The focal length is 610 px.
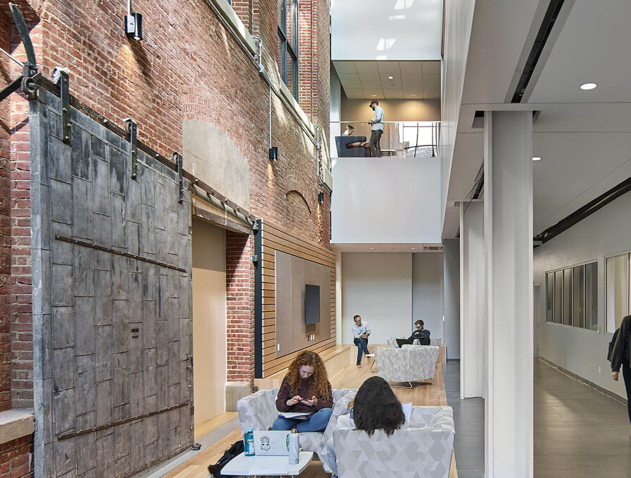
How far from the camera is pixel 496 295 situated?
528cm

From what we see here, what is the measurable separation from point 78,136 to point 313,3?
37.2 feet

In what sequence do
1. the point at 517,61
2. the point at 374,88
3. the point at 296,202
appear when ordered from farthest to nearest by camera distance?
the point at 374,88 → the point at 296,202 → the point at 517,61

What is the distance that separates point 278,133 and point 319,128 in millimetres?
4399

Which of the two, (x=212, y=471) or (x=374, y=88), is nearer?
(x=212, y=471)

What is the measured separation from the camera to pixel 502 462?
5.13 m

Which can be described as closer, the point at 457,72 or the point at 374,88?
the point at 457,72

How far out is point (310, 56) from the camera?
14.7 meters

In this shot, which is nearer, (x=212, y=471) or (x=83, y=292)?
(x=83, y=292)

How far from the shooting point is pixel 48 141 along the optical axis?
4105 millimetres

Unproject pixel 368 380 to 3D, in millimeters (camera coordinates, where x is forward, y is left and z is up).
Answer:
(4370, -386, -1030)

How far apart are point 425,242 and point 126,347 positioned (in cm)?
1249

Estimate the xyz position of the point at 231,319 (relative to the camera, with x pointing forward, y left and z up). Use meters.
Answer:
(9.11, 1.27, -1.21)

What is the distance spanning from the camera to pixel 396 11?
1814 cm

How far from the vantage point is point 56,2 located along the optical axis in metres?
4.39

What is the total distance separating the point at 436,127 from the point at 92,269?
13635 millimetres

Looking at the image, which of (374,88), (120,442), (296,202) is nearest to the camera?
(120,442)

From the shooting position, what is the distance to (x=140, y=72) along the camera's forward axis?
225 inches

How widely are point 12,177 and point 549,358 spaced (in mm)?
14272

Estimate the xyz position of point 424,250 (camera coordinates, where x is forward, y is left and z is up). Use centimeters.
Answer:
(1916, -345, -37)

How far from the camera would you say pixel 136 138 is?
5.47m

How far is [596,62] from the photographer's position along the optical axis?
4.01 metres

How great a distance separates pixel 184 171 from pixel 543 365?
11.8 meters
